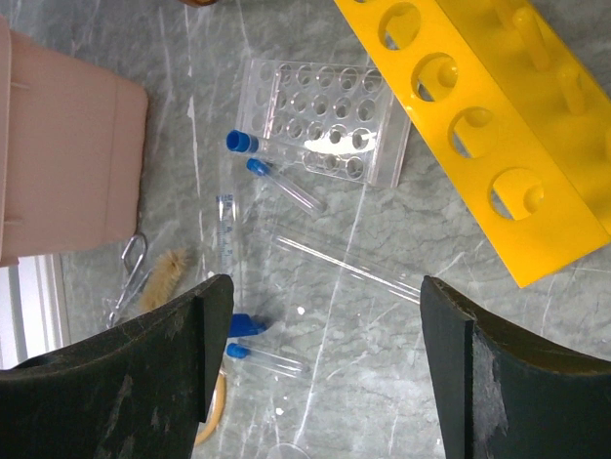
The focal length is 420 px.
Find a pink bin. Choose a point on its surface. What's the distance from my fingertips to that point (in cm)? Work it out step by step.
Where the fingertips would meet: pixel (326, 285), depth ≈ 14.9 cm
Pink bin: pixel (31, 163), depth ≈ 32.8 cm
Forward = object depth - fingertip depth = 32.8 - 14.9 = 17.9 cm
Right of the fingertips ≈ -23.7 cm
Down from the fingertips ≈ -7.2 cm
Straight-line distance = √(forward² + right² + down²) = √(17.9² + (-23.7)² + (-7.2)²) = 30.6 cm
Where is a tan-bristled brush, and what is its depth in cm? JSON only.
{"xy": [172, 263], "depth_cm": 40.8}
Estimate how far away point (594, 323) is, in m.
0.237
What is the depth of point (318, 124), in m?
0.331
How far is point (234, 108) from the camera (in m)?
0.385
